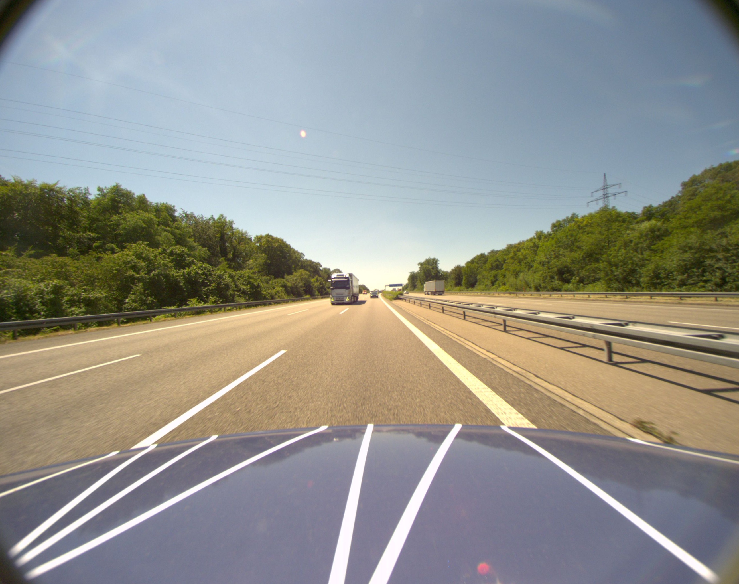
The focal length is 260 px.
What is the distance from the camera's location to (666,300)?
1976cm

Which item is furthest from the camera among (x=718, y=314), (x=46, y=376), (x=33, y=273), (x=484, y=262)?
(x=484, y=262)

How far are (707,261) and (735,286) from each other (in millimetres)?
2751

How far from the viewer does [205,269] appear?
28135 mm

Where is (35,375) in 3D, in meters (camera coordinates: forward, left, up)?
(5.69, 7.35, -1.77)

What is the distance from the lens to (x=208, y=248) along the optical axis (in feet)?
208

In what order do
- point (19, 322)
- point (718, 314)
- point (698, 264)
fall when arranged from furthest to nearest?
point (698, 264) > point (718, 314) > point (19, 322)

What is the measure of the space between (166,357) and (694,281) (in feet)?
109

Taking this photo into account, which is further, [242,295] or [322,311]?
[242,295]

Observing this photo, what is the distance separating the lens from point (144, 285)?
20.5 meters

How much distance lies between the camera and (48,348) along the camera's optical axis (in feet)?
28.5

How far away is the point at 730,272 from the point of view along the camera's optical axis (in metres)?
18.2

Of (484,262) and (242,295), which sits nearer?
(242,295)

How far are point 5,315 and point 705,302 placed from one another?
129ft

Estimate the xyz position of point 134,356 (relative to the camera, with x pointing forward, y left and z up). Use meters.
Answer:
(7.29, 6.63, -1.72)

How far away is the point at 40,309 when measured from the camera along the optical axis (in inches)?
510

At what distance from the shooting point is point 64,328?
44.2ft

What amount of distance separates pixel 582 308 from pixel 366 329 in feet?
52.7

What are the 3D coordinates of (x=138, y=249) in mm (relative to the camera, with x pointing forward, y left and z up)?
(22194, 19918, 3842)

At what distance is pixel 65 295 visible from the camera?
15321mm

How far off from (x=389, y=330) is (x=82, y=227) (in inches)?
1842

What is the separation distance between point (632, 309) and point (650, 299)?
7576 mm

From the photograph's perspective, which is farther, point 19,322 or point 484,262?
point 484,262
